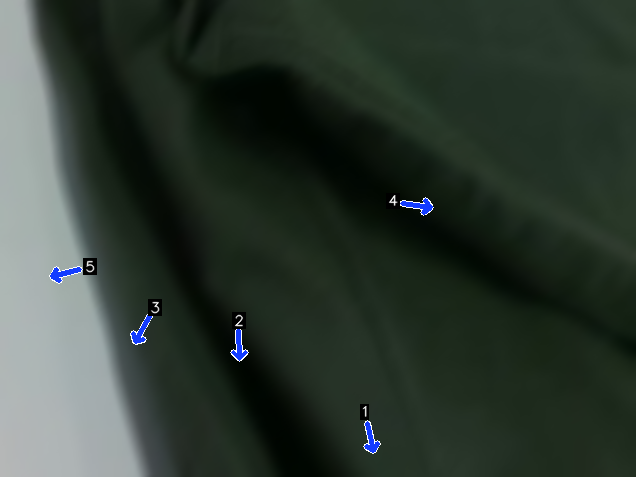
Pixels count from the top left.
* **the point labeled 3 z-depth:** 20.0 centimeters.
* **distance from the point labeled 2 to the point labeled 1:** 3.4 centimeters.
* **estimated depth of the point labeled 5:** 19.6 centimeters.
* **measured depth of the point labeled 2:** 20.7 centimeters.
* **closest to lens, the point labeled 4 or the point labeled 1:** The point labeled 1.
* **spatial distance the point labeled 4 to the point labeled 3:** 8.2 centimeters.
